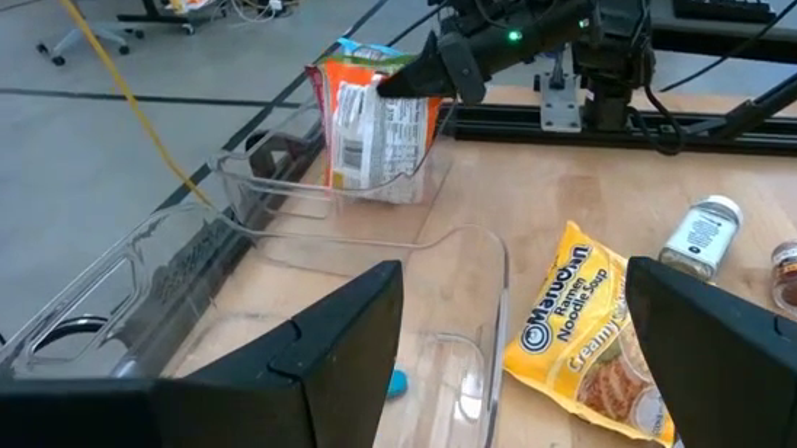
How far to go forward till I'm level with the orange-and-white snack packet at pixel (x=368, y=121)?
A) 0.245 m
B) 0.493 m
C) 0.172 m
D) 0.347 m
D
Should the end effector go left or right so it's aligned with the orange-and-white snack packet at pixel (x=368, y=121)?
A) right
B) left
B
